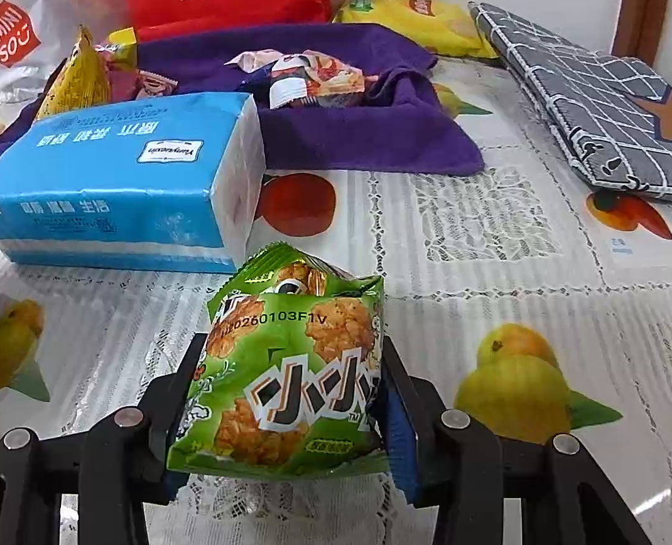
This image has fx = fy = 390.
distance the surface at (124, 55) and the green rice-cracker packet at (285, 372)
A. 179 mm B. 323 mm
B
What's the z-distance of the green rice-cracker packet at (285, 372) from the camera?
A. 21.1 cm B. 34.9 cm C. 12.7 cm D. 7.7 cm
D
